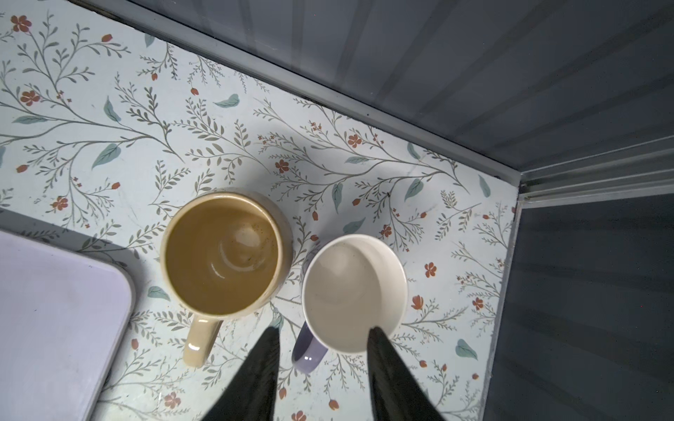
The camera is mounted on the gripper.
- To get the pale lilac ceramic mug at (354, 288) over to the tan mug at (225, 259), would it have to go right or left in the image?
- Left
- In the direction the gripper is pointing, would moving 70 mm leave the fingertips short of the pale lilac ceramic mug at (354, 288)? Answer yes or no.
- Yes
